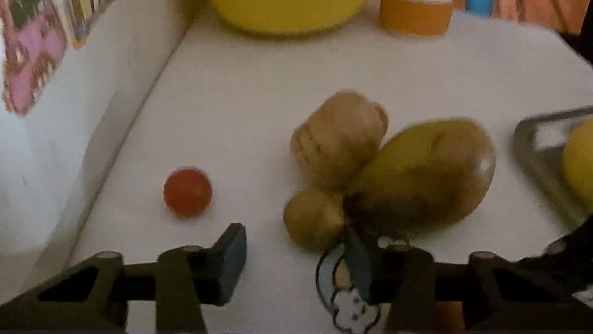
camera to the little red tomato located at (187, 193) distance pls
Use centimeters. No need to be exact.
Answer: 18 centimeters, roughly.
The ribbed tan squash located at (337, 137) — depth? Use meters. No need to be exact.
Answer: Looks like 0.18 meters.
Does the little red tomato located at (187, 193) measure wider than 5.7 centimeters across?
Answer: No.
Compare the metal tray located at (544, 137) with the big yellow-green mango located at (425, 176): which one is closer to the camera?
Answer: The big yellow-green mango is nearer the lens.
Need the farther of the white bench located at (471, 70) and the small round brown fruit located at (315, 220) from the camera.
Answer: The white bench is deeper.
